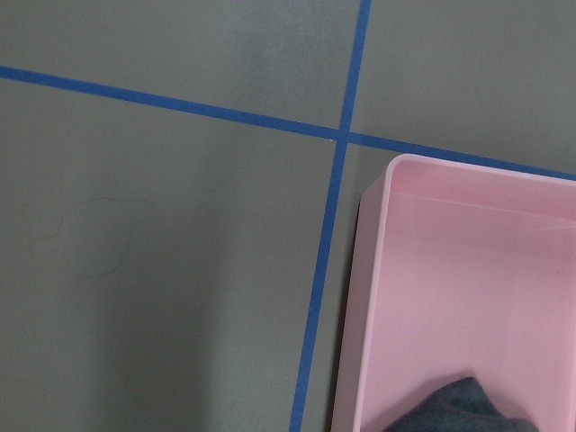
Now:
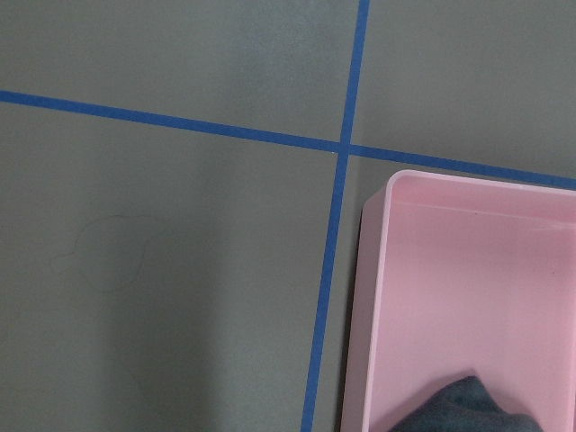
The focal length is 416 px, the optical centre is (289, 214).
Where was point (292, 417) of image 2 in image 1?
[281, 414]
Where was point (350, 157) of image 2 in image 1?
[349, 145]
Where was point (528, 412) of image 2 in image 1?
[527, 416]
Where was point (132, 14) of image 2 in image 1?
out of view
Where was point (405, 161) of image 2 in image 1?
[406, 151]
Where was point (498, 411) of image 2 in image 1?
[496, 415]
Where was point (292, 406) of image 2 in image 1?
[281, 403]
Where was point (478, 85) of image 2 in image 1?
[484, 76]
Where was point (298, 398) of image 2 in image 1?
[287, 395]
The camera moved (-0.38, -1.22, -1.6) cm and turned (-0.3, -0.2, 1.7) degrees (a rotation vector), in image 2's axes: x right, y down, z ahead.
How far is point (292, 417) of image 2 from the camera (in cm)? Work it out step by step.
Same point in image 1: (281, 414)
Lens distortion: small
Corrected for the turn = (281, 414) rotated by (0.3, 0.2, -1.7) degrees = (288, 411)
Parallax in y = 411 - 417 = -6 px, too small to triangulate
Estimated depth ~ 38.0 cm
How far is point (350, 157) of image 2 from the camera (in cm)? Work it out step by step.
Same point in image 1: (349, 145)
Lens distortion: small
Corrected for the turn = (349, 145) rotated by (0.3, 0.2, -1.7) degrees = (348, 141)
Parallax in y = 141 - 157 = -16 px
Pixels from centre = 141 - 214 = -73 px
Depth = (focal length * move down - pixels from centre * move ahead) / parallax = (416 * (-1.22) - (-73) * (-1.6)) / (-16) = (-507.52 - 116.8) / (-16) = -624.32 / (-16) = 39.0 cm
